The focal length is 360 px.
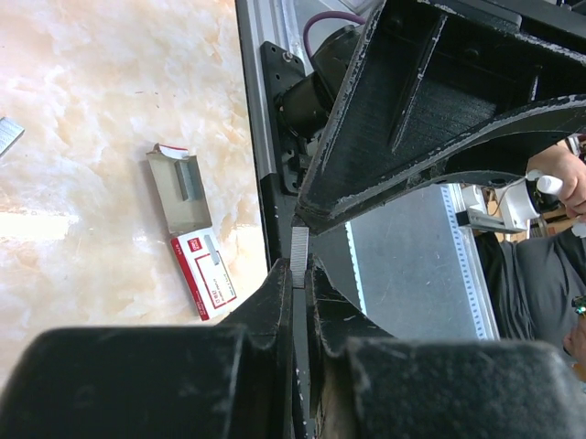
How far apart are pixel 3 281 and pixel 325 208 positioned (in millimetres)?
204

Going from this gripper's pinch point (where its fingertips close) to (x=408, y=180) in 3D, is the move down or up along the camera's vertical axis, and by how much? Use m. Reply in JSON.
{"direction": "up", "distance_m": 0.037}

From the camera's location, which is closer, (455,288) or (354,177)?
(354,177)

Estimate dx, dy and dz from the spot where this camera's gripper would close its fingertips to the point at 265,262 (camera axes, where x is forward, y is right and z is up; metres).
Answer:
(0.205, -0.033, -0.022)

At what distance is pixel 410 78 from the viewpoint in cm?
12.6

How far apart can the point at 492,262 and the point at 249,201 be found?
940 mm

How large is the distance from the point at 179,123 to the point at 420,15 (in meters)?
0.25

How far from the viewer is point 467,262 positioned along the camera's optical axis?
0.73m

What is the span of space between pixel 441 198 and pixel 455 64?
2.110 ft

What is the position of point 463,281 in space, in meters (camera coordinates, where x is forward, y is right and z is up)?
(0.692, 0.323, -0.119)

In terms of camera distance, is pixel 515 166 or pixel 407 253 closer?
pixel 515 166

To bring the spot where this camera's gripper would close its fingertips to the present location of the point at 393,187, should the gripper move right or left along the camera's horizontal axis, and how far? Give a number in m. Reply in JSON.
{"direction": "right", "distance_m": 0.042}

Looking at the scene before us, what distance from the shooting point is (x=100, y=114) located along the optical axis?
0.902 ft

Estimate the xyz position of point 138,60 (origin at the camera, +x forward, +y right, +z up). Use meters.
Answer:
(0.313, -0.140, 0.141)

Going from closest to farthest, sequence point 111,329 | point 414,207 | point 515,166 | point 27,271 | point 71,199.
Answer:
point 111,329 < point 515,166 < point 27,271 < point 71,199 < point 414,207

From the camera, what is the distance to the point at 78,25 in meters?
0.28

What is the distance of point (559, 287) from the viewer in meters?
0.97

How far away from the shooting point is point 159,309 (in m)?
0.27

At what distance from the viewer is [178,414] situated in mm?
30

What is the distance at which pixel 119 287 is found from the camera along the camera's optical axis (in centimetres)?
25.1

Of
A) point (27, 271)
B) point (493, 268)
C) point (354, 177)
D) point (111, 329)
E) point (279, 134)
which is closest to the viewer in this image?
point (111, 329)

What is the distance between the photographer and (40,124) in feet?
0.80

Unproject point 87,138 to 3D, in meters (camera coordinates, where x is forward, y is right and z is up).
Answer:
(0.263, -0.156, 0.061)

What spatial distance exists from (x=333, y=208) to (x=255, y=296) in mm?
41

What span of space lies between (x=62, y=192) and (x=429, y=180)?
234 millimetres

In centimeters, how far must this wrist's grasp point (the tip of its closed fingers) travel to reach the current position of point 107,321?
16.5

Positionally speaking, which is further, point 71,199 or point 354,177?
point 71,199
